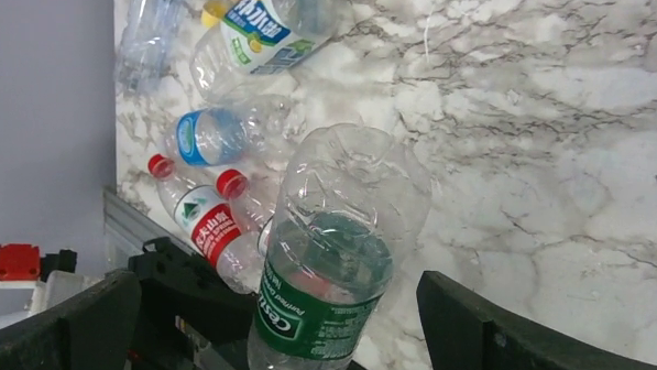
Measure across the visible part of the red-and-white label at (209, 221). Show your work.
True size ≈ 5.4 cm
Edges: (190, 238), (227, 207)
Apparent size = √((227 − 190)² + (238 − 207)²) = 48 px
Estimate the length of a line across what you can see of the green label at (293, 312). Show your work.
True size ≈ 5.6 cm
Edges: (257, 301), (360, 334)
Apparent size = √((360 − 257)² + (334 − 301)²) = 108 px
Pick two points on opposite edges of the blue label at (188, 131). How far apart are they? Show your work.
True size ≈ 5.5 cm
Edges: (186, 113), (194, 164)
Apparent size = √((194 − 186)² + (164 − 113)²) = 52 px
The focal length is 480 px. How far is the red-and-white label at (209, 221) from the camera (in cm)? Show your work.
Depth = focal length × true size / apparent size = 480 × 5.4 / 48 = 54.0 cm
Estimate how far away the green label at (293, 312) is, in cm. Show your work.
Depth = focal length × true size / apparent size = 480 × 5.6 / 108 = 24.9 cm
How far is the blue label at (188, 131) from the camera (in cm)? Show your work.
Depth = focal length × true size / apparent size = 480 × 5.5 / 52 = 50.8 cm
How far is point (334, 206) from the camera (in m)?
0.212
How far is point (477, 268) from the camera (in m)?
0.364
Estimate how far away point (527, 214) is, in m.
0.330
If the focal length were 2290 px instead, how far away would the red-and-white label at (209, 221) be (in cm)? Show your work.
Depth = focal length × true size / apparent size = 2290 × 5.4 / 48 = 257.6 cm
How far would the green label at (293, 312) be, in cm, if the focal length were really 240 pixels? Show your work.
Depth = focal length × true size / apparent size = 240 × 5.6 / 108 = 12.4 cm
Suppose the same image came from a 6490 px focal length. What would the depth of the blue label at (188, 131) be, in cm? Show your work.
Depth = focal length × true size / apparent size = 6490 × 5.5 / 52 = 686.4 cm
